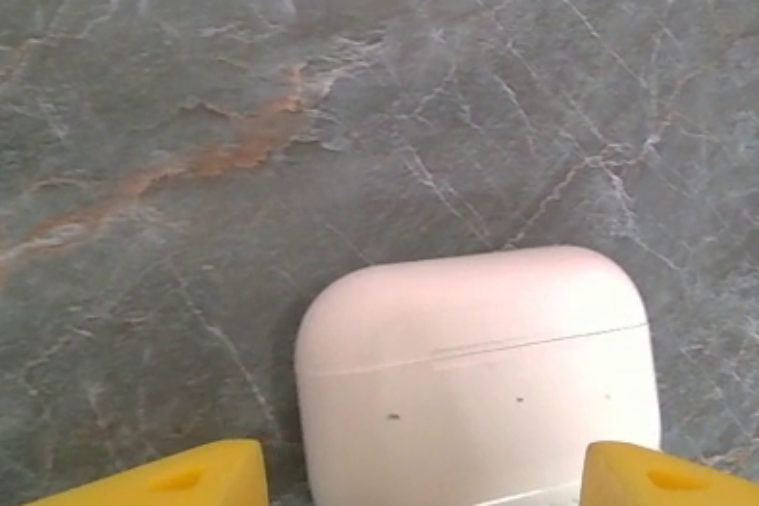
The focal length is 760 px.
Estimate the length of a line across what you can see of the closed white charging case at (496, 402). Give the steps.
True span ≈ 5.8 cm
Opposite edges: (302, 427), (656, 383)
Span in pixels = √((656 - 302)² + (427 - 383)²) = 357 px
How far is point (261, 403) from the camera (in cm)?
12.0
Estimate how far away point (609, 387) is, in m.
0.120
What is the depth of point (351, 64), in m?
0.136
